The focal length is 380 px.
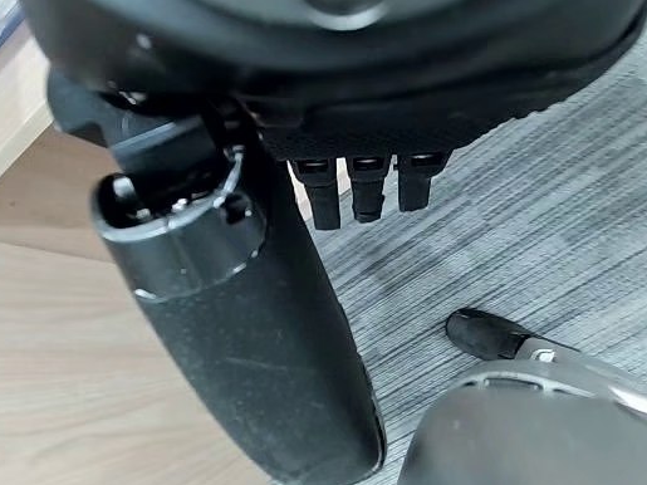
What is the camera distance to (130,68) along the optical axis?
0.053 meters

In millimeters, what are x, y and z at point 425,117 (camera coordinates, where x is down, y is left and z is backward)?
(-22, -18, -67)

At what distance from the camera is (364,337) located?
0.618 metres

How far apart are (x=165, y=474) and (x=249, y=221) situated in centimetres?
57.2

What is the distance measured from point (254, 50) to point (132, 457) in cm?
56.1

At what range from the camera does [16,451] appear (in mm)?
373

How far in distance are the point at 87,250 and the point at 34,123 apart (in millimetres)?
218

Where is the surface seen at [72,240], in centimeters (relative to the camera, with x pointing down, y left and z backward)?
(-0.2, 32.8, -50.0)

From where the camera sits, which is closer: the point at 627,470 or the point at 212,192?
the point at 212,192

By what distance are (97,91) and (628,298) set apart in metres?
0.612

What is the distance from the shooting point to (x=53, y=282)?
461mm

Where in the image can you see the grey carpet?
(579, 201)

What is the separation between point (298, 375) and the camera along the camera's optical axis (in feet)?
0.252

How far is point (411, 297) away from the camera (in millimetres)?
599

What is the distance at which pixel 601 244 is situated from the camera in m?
0.509

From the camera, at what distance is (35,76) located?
13.42 inches

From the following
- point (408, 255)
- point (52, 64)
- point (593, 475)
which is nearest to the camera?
point (52, 64)

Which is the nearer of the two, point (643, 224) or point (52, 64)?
point (52, 64)
